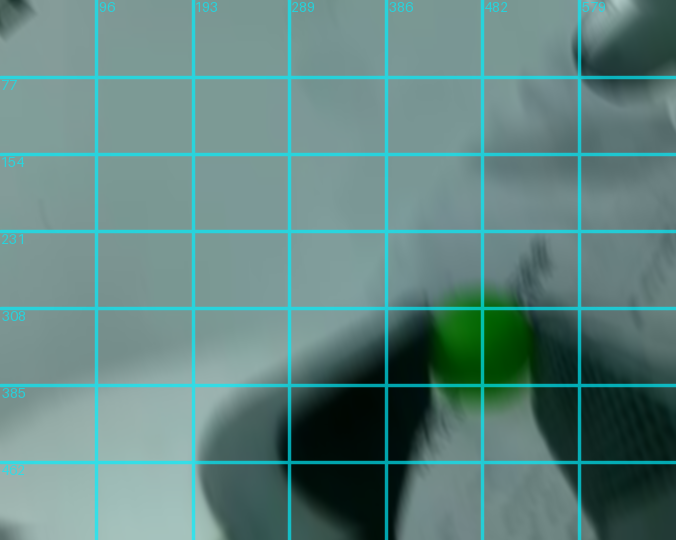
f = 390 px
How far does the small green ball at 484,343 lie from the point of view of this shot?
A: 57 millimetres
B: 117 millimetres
B
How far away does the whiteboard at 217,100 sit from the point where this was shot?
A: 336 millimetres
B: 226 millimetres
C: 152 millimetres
A
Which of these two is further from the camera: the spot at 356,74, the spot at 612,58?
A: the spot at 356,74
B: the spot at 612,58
A
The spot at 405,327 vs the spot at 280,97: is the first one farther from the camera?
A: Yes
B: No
B
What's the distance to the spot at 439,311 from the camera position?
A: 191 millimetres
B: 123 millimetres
B
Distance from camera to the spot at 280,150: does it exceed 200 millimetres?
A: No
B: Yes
B
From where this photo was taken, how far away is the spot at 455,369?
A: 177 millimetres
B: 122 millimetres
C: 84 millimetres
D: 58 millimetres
B
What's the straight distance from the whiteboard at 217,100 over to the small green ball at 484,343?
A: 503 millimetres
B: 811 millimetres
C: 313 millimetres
C
